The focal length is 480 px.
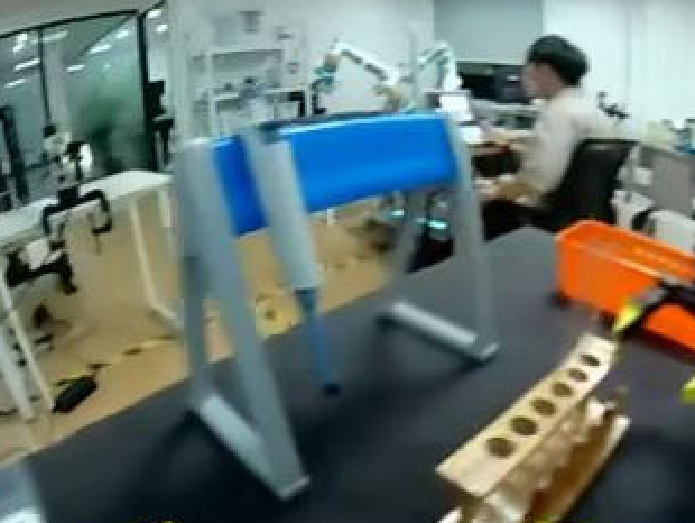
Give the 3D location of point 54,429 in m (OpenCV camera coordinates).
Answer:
(-1.126, 0.585, 1.486)

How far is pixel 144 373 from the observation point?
5.977 ft

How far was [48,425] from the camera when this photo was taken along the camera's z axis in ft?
4.935

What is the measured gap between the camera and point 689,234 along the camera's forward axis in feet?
9.867

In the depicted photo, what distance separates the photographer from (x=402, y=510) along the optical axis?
1.095ft

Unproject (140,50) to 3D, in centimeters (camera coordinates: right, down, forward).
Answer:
(-248.1, -270.7, 507.5)

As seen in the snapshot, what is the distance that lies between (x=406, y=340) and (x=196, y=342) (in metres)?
0.266

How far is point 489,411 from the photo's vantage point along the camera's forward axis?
0.442 metres

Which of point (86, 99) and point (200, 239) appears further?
point (86, 99)

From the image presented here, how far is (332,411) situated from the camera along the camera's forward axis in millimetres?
451

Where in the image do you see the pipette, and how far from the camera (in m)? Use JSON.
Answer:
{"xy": [301, 257], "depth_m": 0.321}

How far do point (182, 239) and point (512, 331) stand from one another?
0.428m

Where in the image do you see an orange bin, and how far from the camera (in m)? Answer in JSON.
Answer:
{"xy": [631, 268], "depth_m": 0.573}

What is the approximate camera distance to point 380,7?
539.5cm

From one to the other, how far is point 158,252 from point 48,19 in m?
3.640

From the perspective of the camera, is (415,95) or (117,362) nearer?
(117,362)

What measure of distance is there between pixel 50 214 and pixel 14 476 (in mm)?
1369

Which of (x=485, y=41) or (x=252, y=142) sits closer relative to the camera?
(x=252, y=142)

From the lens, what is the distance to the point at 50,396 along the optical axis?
1611 millimetres
